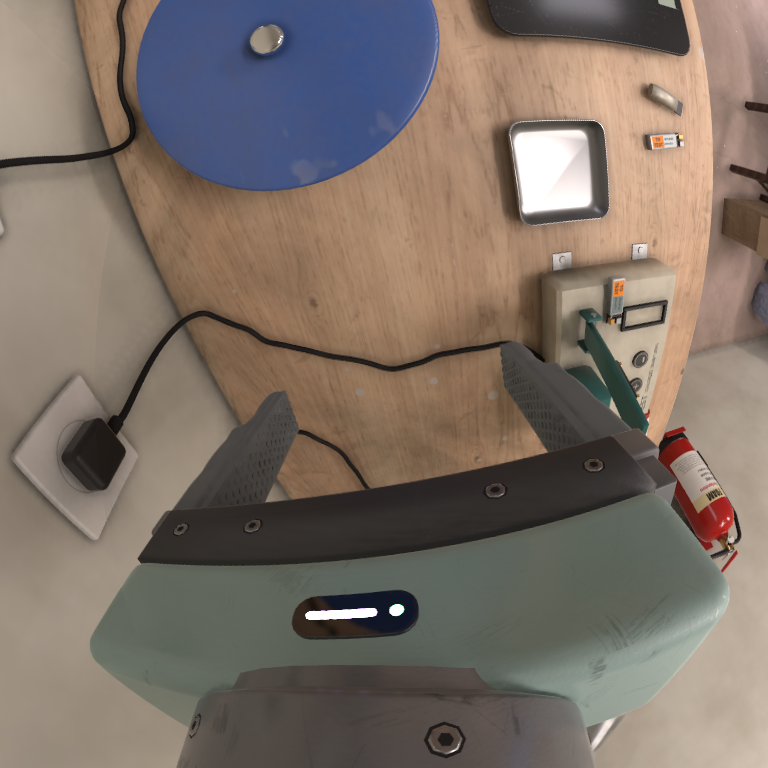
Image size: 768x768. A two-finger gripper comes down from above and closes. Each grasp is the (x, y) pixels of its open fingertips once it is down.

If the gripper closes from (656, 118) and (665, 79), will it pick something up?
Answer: Yes

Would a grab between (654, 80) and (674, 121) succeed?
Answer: No

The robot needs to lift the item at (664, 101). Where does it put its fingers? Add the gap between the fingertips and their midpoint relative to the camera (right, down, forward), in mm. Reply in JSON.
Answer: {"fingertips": [[662, 116], [667, 86]], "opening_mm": 37, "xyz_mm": [276, -277, 208]}

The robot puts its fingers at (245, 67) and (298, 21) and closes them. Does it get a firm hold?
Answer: Yes

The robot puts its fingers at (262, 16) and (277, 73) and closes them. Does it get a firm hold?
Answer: Yes

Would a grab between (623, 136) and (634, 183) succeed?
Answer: No

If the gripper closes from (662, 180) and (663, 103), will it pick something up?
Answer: No

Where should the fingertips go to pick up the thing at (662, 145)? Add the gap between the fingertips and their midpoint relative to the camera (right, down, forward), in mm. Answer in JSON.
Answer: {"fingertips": [[660, 122], [665, 158]], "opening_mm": 38, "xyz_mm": [280, -244, 235]}

